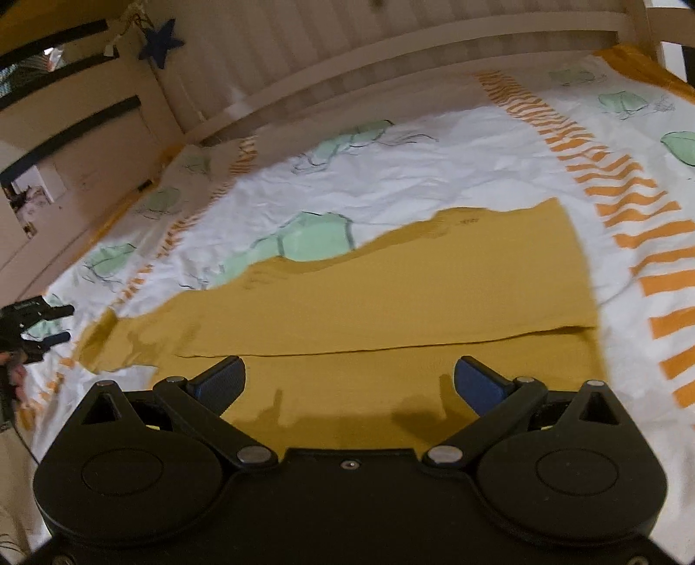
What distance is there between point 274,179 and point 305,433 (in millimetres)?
692

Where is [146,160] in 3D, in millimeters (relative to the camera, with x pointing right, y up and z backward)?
(-856, 520, -1096)

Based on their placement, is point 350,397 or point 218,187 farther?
point 218,187

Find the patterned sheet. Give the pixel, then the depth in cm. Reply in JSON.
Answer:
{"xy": [434, 165], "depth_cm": 43.9}

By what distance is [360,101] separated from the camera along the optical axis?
36.18 inches

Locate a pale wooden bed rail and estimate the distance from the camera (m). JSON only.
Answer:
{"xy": [391, 47], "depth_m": 0.830}

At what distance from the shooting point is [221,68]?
1026mm

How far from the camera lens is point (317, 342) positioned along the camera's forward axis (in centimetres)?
25.0

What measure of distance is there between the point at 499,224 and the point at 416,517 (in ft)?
0.898

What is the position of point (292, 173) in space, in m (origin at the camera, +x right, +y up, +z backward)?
(-0.137, 0.262, -0.734)

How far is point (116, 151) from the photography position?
972mm

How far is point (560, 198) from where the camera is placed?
0.874ft

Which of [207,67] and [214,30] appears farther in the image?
[207,67]

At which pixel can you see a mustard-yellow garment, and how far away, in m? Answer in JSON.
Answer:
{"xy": [391, 286], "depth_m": 0.264}

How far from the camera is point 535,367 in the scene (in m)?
0.158

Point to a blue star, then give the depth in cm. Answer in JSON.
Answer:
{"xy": [160, 41], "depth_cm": 91.1}

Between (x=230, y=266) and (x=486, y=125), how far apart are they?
19.15 inches

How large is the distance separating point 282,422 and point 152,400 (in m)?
0.139

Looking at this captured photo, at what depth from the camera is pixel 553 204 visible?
0.828 feet

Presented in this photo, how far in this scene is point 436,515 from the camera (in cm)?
4.1

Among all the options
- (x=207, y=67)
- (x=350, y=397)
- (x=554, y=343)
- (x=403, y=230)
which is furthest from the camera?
(x=207, y=67)
